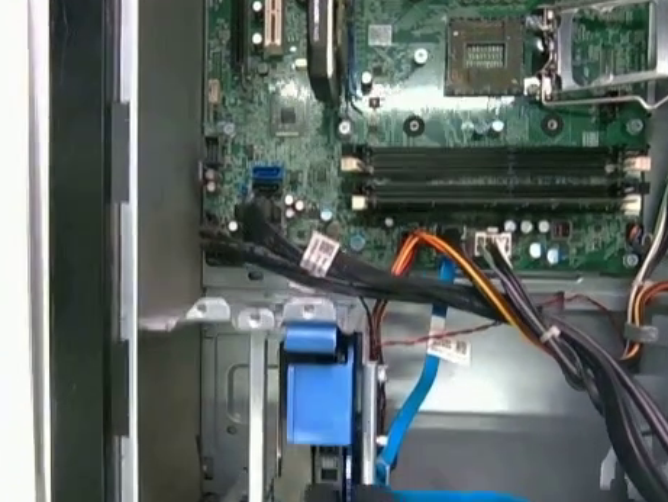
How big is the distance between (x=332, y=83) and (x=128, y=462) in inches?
7.51

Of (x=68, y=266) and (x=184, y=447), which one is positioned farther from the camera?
(x=184, y=447)

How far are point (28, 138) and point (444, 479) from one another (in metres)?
0.340

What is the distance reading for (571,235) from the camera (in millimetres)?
320

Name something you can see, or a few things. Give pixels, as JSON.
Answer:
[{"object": "blue cable", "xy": [467, 498]}]

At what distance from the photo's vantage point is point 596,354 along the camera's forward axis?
0.856ft

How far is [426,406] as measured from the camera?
13.55 inches

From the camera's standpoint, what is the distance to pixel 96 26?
0.180 m

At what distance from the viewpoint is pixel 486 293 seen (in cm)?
27.4

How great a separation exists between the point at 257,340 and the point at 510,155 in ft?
0.642

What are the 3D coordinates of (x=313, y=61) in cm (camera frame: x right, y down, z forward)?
(-1.0, -8.6, 26.8)

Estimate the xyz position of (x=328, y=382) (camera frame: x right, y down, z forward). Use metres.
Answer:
(-0.002, 0.044, 0.189)

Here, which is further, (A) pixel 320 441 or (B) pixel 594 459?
(B) pixel 594 459

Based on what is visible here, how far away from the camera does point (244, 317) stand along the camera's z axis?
0.191 metres

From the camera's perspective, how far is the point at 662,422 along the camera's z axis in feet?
0.795

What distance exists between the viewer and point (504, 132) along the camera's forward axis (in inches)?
12.92

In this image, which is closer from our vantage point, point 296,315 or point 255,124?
point 296,315

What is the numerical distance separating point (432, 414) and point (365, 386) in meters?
0.160
